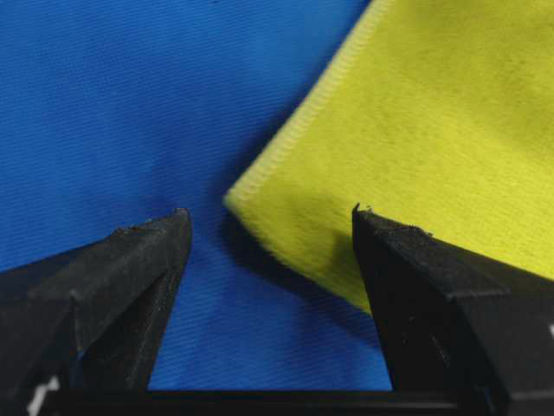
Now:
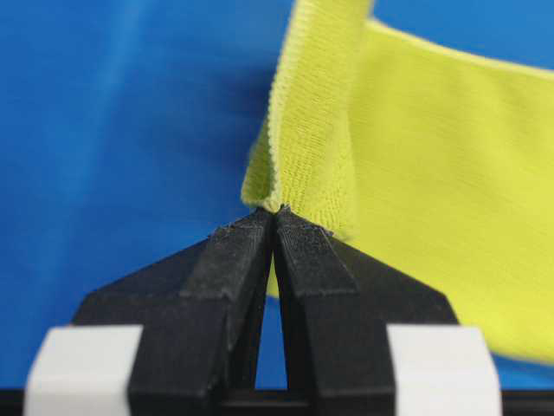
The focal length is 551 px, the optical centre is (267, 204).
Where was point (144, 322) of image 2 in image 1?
on the gripper
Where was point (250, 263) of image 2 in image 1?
on the gripper
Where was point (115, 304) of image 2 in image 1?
on the gripper
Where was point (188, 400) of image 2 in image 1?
on the gripper
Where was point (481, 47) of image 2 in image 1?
out of view
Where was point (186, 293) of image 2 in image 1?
on the gripper
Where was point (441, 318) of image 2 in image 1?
on the gripper
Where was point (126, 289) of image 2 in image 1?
on the gripper
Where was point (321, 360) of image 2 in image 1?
on the gripper
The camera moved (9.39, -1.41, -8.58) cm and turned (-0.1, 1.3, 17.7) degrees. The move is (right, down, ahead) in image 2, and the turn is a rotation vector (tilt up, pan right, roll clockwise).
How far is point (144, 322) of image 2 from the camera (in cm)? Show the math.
Match in image 1: it moves with the camera, so can't triangulate
Depth ≈ 8.6 cm
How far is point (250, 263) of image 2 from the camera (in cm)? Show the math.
Match in image 1: it moves with the camera, so can't triangulate
Depth ≈ 11.2 cm
